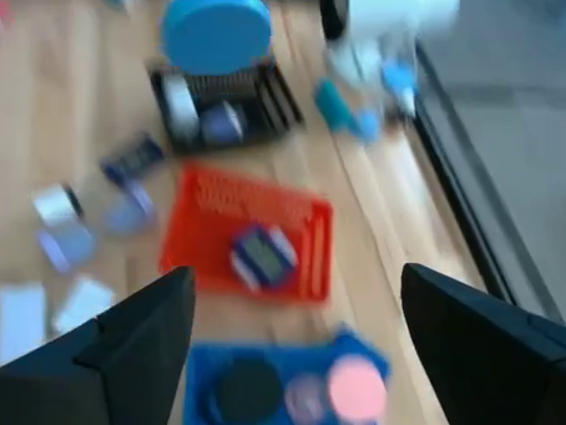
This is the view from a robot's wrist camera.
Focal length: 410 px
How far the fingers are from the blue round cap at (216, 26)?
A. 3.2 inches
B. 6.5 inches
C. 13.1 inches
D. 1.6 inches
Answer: B
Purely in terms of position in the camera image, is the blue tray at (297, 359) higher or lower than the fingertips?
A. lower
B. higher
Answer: A
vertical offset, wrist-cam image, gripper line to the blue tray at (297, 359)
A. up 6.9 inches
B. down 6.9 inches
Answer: B
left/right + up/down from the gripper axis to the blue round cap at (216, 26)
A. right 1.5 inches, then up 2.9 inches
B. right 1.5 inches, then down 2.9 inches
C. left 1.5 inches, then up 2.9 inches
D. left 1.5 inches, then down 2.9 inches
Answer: C
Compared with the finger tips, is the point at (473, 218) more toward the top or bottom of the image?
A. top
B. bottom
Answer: A
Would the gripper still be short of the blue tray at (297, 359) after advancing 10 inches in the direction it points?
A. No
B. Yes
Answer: A
